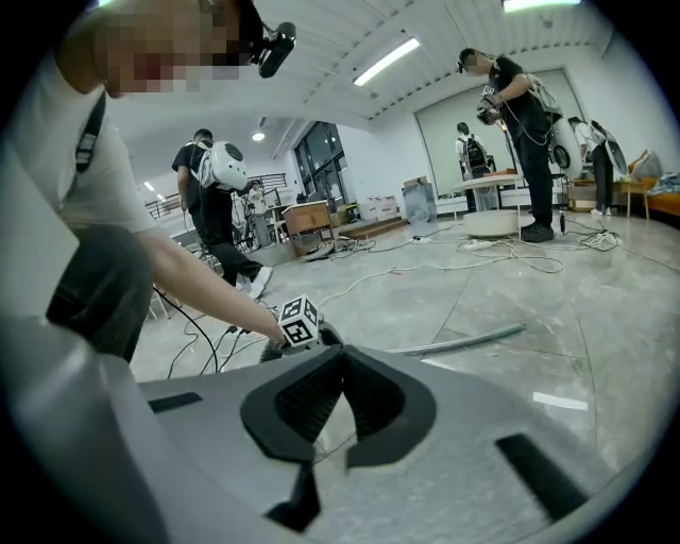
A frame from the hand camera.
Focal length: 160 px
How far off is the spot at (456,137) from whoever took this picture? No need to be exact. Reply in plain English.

The picture puts the spot at (456,137) at a depth of 2.4m.

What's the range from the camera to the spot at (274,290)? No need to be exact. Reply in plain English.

Along the camera's viewing axis, the spot at (274,290) is 1.2m out.

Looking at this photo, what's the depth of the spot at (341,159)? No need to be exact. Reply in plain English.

The depth at the spot at (341,159) is 5.2m.

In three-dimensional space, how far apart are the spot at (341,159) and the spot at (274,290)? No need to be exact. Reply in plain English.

The segment joining the spot at (341,159) and the spot at (274,290) has a length of 5.8m.

